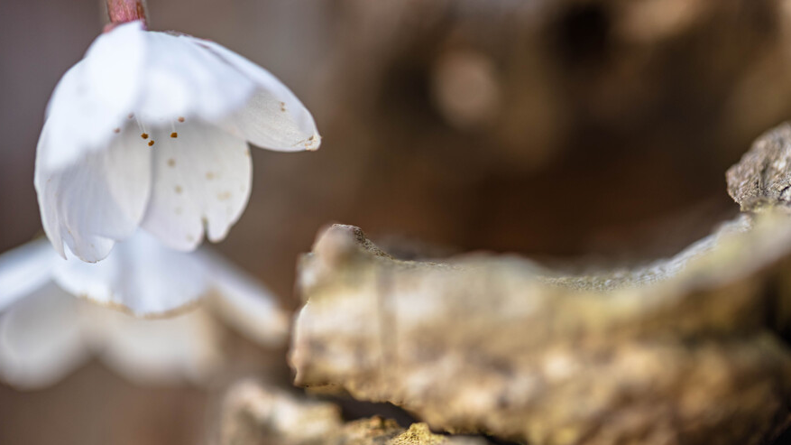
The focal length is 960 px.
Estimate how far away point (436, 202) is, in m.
0.115
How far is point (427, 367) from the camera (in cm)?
5.2
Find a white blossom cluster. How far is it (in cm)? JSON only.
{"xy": [138, 214], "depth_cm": 7.0}
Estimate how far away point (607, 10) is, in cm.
9.6
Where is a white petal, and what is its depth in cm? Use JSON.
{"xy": [139, 277], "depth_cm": 7.8}
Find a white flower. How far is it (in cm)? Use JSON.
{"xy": [78, 328], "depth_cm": 9.8}
